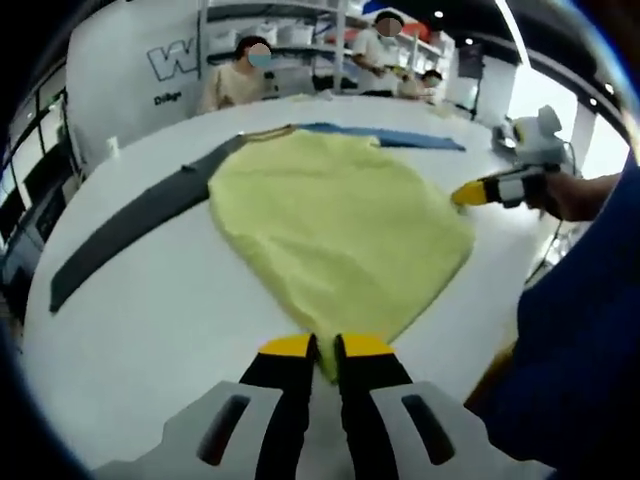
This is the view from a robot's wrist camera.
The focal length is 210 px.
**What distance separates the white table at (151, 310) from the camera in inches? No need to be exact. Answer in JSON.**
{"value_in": 6}

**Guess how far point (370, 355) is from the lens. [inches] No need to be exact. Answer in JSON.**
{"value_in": 3}

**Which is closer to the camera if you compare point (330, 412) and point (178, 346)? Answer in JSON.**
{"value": "point (330, 412)"}

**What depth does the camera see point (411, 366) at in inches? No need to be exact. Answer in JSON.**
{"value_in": 5}

